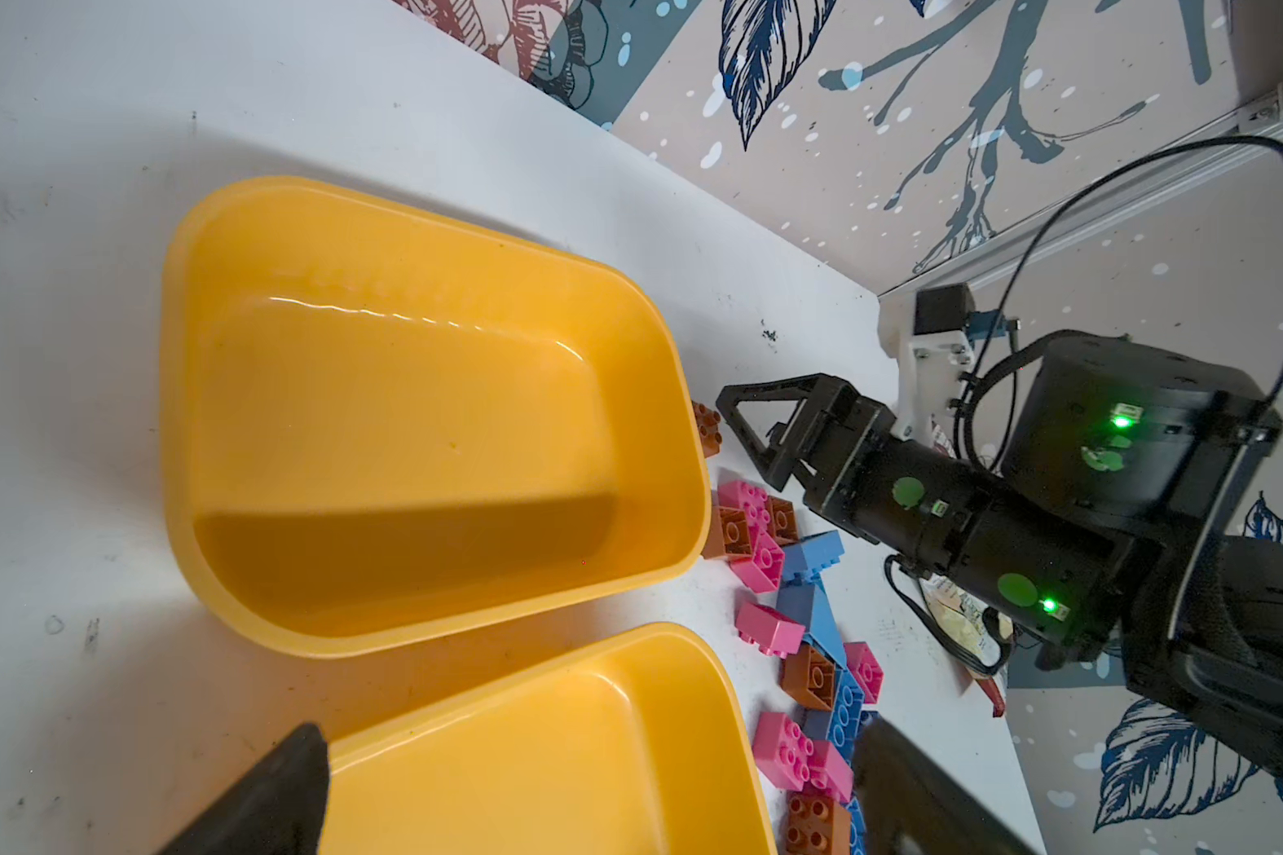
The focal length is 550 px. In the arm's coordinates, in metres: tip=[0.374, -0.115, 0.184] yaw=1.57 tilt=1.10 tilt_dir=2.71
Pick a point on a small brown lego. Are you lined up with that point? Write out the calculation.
Small brown lego: pixel (807, 680)
Spot straight below the gripper: (373, 740)
Error right in the image ≈ 0.315 m
Error up in the image ≈ 0.033 m
Image right, in the arm's axes = (cos(yaw), sin(yaw)) = (cos(1.57), sin(1.57)) = (0.001, 1.000)
Image up, in the arm's axes = (-sin(yaw), cos(yaw)) = (-1.000, 0.001)
Move = error right * image right + error up * image up = 0.315 * (0.001, 1.000) + 0.033 * (-1.000, 0.001) = (-0.033, 0.315) m
Goal = tip + move = (0.374, -0.115) + (-0.033, 0.315) = (0.341, 0.200) m
Length of the move = sqrt((-0.033)^2 + 0.315^2) = 0.317 m
Lined up (within 0.02 m)? 0.317 >= 0.02, so no
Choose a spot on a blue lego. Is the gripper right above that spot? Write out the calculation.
Blue lego: pixel (813, 555)
Spot straight below the gripper: (373, 740)
Error right in the image ≈ 0.334 m
Error up in the image ≈ 0.117 m
Image right, in the arm's axes = (cos(yaw), sin(yaw)) = (cos(1.57), sin(1.57)) = (0.001, 1.000)
Image up, in the arm's axes = (-sin(yaw), cos(yaw)) = (-1.000, 0.001)
Move = error right * image right + error up * image up = 0.334 * (0.001, 1.000) + 0.117 * (-1.000, 0.001) = (-0.117, 0.334) m
Goal = tip + move = (0.374, -0.115) + (-0.117, 0.334) = (0.257, 0.219) m
Length of the move = sqrt((-0.117)^2 + 0.334^2) = 0.354 m
Lined up (within 0.02 m)? 0.354 >= 0.02, so no
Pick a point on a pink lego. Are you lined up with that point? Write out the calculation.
Pink lego: pixel (780, 745)
Spot straight below the gripper: (373, 740)
Error right in the image ≈ 0.280 m
Error up in the image ≈ -0.005 m
Image right, in the arm's axes = (cos(yaw), sin(yaw)) = (cos(1.57), sin(1.57)) = (0.001, 1.000)
Image up, in the arm's axes = (-sin(yaw), cos(yaw)) = (-1.000, 0.001)
Move = error right * image right + error up * image up = 0.280 * (0.001, 1.000) + (-0.005) * (-1.000, 0.001) = (0.005, 0.280) m
Goal = tip + move = (0.374, -0.115) + (0.005, 0.280) = (0.379, 0.165) m
Length of the move = sqrt(0.005^2 + 0.280^2) = 0.280 m
Lined up (within 0.02 m)? 0.280 >= 0.02, so no
